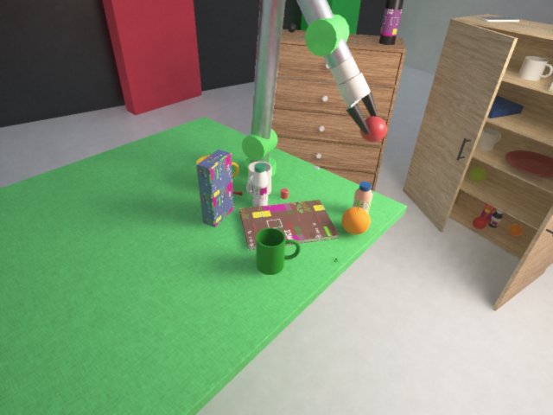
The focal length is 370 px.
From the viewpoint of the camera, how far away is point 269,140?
3.681ft

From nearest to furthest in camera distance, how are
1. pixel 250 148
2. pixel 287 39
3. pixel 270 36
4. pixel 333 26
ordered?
1. pixel 333 26
2. pixel 270 36
3. pixel 250 148
4. pixel 287 39

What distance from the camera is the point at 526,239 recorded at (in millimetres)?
1908

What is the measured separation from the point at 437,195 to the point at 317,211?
1164mm

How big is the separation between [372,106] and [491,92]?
2.844 feet

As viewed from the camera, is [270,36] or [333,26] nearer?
[333,26]

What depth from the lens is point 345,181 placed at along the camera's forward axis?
117.4 cm

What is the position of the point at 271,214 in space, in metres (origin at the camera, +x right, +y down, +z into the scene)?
(-0.013, 0.020, 1.005)

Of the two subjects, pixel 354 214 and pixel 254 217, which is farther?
pixel 254 217

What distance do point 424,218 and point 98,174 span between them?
5.386ft

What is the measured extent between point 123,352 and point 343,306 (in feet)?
3.390

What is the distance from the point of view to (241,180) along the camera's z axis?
3.820 ft

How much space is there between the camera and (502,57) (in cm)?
144.1

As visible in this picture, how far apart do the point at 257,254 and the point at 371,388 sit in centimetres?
75.9

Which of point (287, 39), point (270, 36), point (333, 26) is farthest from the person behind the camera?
point (287, 39)

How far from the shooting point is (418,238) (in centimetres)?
190.0

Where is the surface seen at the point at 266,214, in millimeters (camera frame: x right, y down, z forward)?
(-27, 20, 1004)

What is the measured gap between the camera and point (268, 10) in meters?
0.891

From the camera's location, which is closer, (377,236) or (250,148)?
(377,236)

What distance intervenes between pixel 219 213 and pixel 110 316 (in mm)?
355

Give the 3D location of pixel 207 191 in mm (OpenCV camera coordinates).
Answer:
(-170, -40, 911)

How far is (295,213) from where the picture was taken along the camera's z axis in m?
1.011

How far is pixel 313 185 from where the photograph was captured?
1152 mm
